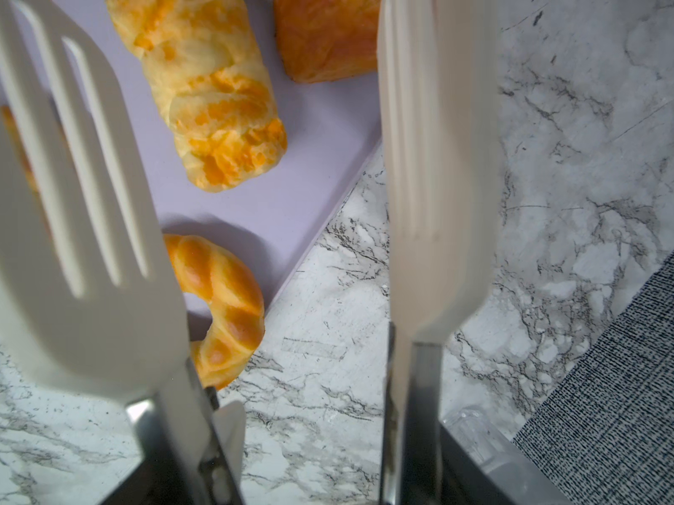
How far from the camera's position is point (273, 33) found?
0.529ft

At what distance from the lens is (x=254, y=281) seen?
184mm

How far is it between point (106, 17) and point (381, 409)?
345 mm

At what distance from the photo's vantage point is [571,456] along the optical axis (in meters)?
0.373

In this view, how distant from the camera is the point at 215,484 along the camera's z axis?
0.065 metres

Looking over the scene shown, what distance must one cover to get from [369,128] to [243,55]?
9.2 cm

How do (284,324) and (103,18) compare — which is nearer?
(103,18)

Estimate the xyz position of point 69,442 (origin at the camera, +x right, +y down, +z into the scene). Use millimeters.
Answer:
(-212, 141, 207)

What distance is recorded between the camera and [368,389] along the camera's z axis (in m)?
0.274

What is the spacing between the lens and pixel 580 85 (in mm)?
233

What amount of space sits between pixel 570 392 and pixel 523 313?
187 mm

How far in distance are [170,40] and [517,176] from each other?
25.5 cm

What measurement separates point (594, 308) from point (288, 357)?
316 millimetres

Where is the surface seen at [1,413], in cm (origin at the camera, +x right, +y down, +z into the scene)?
(-24.5, 11.1, 18.6)

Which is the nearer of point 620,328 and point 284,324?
point 284,324

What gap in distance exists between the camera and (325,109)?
181 millimetres

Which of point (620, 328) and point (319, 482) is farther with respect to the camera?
point (620, 328)

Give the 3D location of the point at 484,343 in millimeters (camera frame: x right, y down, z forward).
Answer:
(141, 83, 295)

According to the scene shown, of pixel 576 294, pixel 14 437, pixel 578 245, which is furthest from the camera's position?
pixel 576 294

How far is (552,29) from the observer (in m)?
0.212

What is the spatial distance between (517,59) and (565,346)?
0.275 meters

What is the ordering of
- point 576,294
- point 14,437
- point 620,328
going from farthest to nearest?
point 620,328 → point 576,294 → point 14,437

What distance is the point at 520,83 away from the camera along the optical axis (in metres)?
0.218
